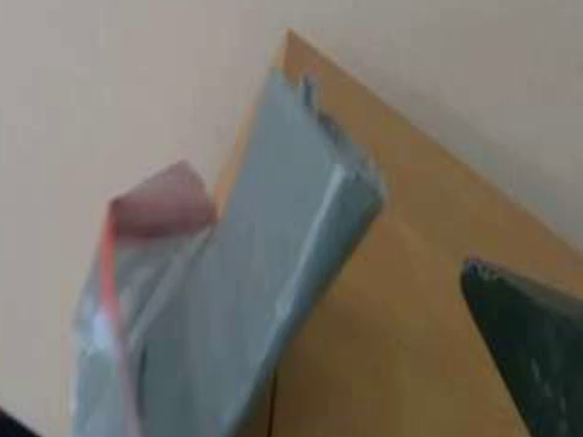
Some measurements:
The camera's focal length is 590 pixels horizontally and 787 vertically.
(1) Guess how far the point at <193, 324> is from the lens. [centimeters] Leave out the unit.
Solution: 17.2
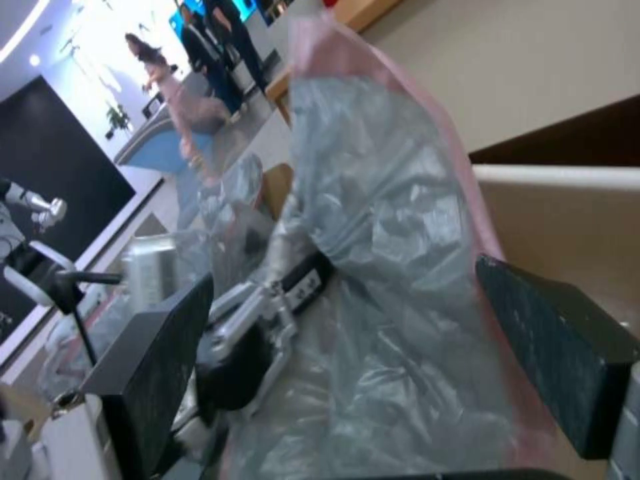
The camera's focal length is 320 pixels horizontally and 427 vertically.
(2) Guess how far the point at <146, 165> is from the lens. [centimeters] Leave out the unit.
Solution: 597.9
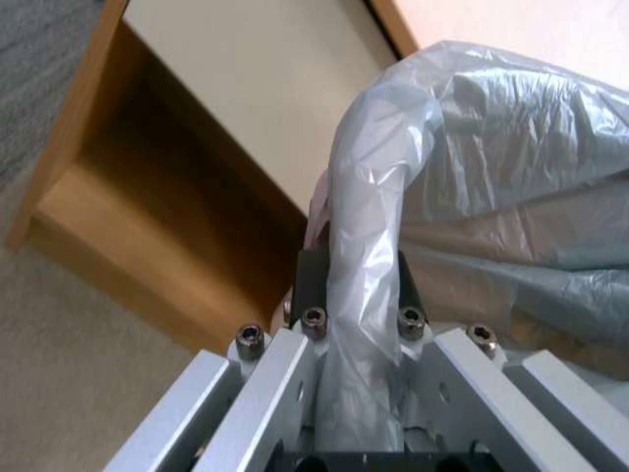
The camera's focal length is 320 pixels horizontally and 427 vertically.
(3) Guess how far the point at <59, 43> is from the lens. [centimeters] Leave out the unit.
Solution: 56.1
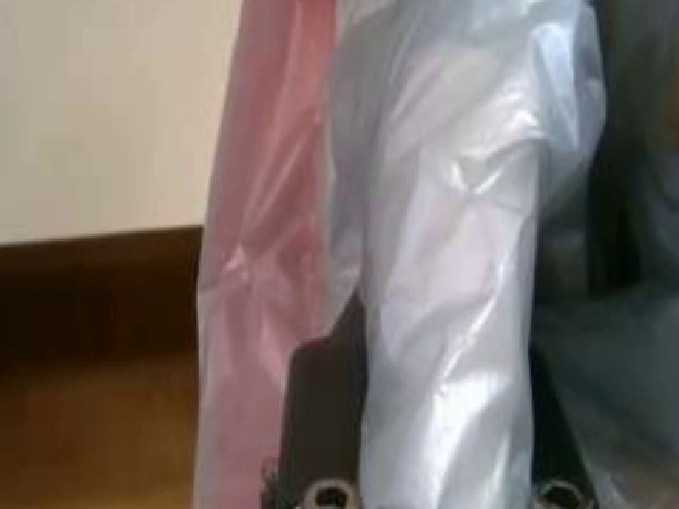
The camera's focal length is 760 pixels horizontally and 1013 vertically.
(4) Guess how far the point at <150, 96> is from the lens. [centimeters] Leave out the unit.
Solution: 29.5
